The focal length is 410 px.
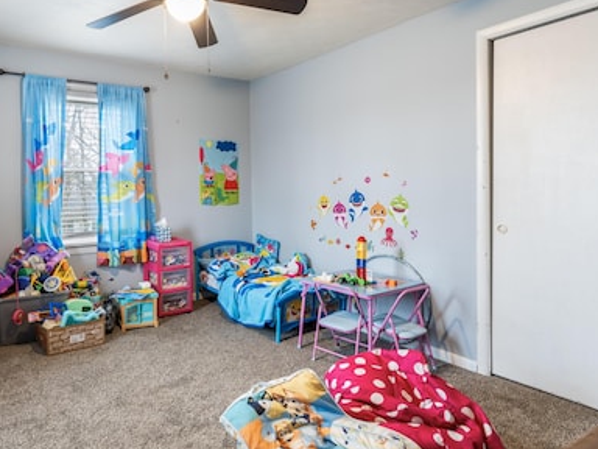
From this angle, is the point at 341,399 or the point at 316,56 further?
the point at 316,56

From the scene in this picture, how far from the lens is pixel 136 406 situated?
91.0 inches

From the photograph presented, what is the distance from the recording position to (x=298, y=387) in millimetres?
1884

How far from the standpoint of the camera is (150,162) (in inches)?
156

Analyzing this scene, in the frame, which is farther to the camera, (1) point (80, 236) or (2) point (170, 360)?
(1) point (80, 236)

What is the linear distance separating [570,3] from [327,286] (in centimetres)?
217

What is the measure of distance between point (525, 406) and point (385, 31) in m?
2.67

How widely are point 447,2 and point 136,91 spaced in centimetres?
274

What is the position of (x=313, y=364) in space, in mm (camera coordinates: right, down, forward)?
(64, 958, 3035)

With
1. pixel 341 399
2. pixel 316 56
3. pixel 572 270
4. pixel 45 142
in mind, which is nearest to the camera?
pixel 341 399

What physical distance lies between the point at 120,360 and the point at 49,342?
572 millimetres

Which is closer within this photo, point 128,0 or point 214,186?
point 128,0

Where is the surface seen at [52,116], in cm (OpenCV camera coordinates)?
(-221, -96, 324)

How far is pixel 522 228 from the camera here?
2.84 m

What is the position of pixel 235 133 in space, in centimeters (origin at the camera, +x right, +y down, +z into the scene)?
(-76, -107, 463)

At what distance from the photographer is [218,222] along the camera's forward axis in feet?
15.0

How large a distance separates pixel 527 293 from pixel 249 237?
2.82 metres

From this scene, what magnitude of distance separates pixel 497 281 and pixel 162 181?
2994 millimetres

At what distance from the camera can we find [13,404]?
219 centimetres

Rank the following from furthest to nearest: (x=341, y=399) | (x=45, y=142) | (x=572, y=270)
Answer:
(x=45, y=142), (x=572, y=270), (x=341, y=399)

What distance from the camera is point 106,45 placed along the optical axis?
124 inches

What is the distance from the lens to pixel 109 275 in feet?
12.4

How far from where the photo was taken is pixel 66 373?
2607mm
